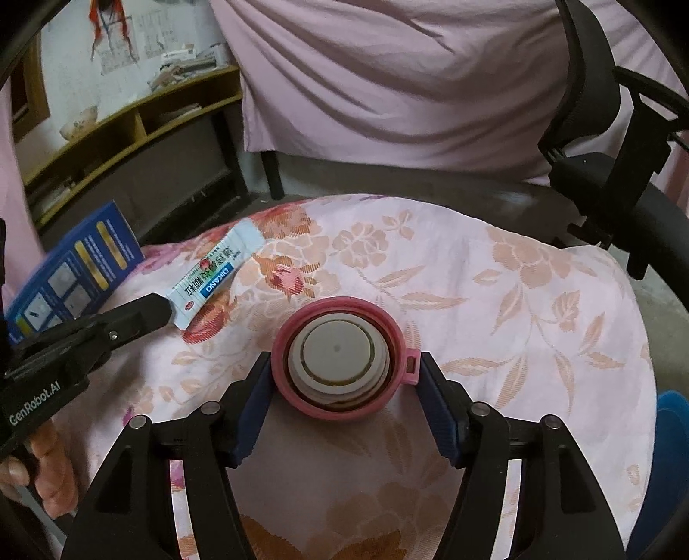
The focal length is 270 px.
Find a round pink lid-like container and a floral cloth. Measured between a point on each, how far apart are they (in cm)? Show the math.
Round pink lid-like container: pixel (371, 339), depth: about 10.7 cm
Floral cloth: pixel (539, 329), depth: about 10.6 cm
Gap across the image: about 8.8 cm
Depth gap = 10.7 - 10.6 = 0.1 cm
Total distance = sqrt(gap across the image^2 + depth gap^2) = sqrt(8.8^2 + 0.1^2) = 8.8 cm
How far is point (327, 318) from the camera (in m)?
0.115
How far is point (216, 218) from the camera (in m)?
1.249
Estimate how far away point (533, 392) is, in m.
0.091
